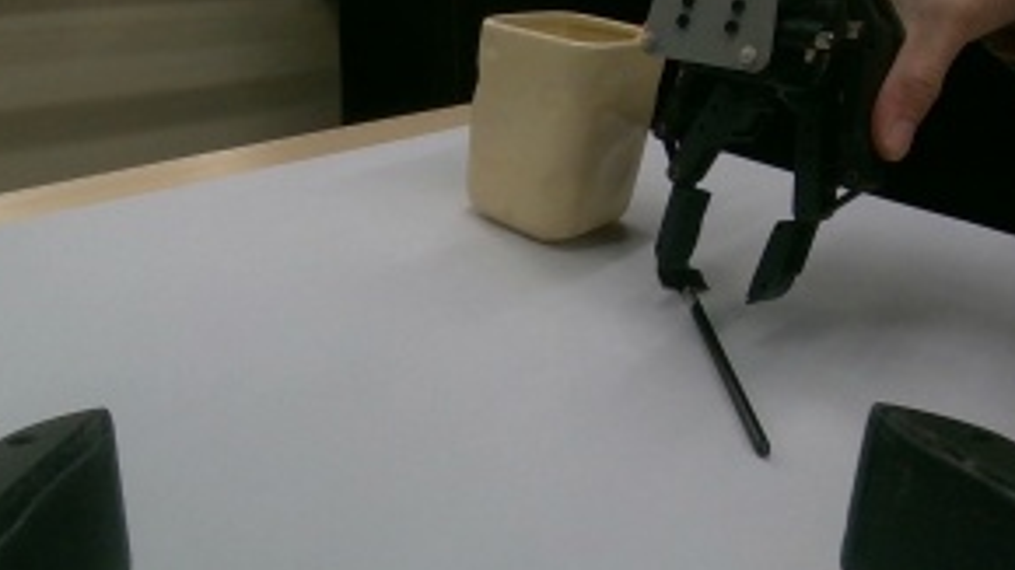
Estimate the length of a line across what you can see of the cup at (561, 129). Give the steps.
Actual span ≈ 14.0 cm
Edge pixels: (548, 240), (576, 11)
Apparent span = √((576 − 548)² + (240 − 11)²) = 231 px
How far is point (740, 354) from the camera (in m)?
0.351
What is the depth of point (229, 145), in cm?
171.8
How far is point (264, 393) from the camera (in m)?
0.301
